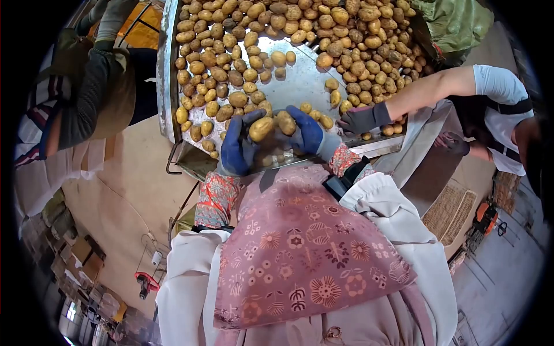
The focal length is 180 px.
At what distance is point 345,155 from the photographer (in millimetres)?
372

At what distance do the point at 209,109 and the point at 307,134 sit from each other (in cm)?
28.2

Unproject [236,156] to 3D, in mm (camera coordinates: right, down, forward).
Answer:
(-97, -54, 345)

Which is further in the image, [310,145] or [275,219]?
[310,145]

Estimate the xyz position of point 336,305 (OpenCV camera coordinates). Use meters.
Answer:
(0.048, 0.114, 0.132)

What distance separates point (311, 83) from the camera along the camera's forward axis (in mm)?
459

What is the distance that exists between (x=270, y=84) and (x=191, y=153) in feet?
1.58

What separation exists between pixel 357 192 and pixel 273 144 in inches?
11.37

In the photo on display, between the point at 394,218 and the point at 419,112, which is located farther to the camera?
the point at 419,112

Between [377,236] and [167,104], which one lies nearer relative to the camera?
[377,236]

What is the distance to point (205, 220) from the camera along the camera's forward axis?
335mm

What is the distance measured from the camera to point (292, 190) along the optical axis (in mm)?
319

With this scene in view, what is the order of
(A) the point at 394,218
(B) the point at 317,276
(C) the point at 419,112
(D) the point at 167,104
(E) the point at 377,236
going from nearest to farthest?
1. (B) the point at 317,276
2. (E) the point at 377,236
3. (A) the point at 394,218
4. (D) the point at 167,104
5. (C) the point at 419,112

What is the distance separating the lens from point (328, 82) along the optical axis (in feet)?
1.44

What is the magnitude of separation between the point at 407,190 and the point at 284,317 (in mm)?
779

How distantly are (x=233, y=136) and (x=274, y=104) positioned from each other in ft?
0.76

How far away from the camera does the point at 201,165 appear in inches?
28.20

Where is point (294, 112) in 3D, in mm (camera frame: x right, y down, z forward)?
(22, -165, 388)

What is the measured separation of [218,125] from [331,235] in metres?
0.46

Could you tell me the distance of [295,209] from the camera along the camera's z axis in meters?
0.25

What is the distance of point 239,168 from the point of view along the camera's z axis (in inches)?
14.55

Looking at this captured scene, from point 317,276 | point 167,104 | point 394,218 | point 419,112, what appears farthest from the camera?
point 419,112

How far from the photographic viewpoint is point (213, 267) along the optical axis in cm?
21.9
